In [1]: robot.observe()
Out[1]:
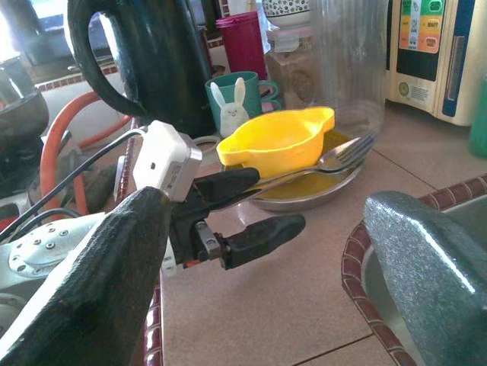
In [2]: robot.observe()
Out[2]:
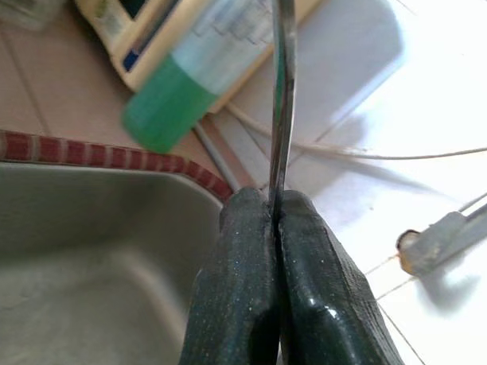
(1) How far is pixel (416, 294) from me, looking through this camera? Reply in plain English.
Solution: Pixel (416, 294) lies at roughly 352 millimetres from the camera.
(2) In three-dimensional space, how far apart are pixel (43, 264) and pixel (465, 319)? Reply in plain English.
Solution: Pixel (43, 264) and pixel (465, 319) sit about 424 millimetres from each other.
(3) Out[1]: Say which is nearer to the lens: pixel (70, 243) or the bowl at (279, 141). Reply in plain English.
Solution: Comparing pixel (70, 243) with the bowl at (279, 141), the nearer to the camera is pixel (70, 243).
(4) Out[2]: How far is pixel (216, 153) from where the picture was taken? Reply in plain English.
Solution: The z-distance from the camera to pixel (216, 153) is 392 millimetres.
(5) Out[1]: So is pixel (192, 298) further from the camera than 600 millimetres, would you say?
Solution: no
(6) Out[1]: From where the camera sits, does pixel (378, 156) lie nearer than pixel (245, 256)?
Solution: no
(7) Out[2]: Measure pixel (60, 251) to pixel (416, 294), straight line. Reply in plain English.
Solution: The estimated distance from pixel (416, 294) to pixel (60, 251) is 375 millimetres.
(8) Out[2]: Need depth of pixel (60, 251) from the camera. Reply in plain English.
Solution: Pixel (60, 251) appears at a camera distance of 307 millimetres.
